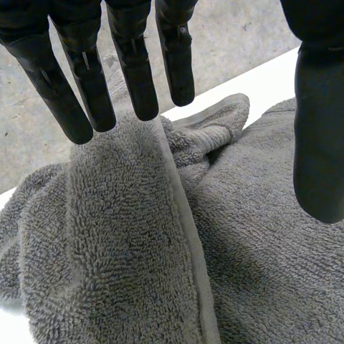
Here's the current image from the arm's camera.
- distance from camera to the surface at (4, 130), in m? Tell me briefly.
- 0.546 m.
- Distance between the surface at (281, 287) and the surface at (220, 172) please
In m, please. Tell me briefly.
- ~0.099 m
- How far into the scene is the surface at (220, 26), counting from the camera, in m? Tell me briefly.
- 0.695 m, roughly.
